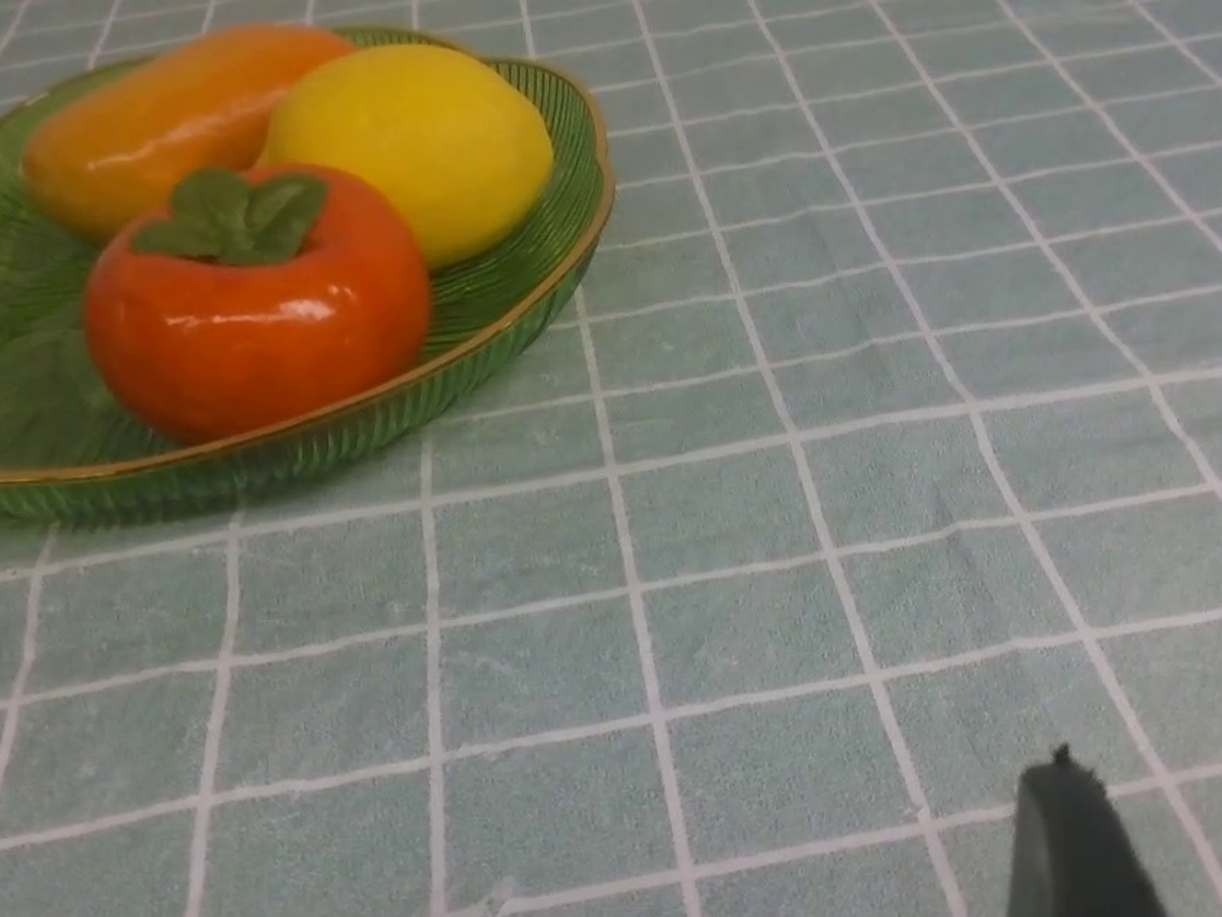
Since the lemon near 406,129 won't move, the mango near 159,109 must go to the right in the image to meet it.
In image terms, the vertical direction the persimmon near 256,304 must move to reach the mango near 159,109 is up.
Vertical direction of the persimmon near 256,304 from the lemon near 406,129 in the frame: down
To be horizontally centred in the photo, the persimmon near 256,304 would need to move right.
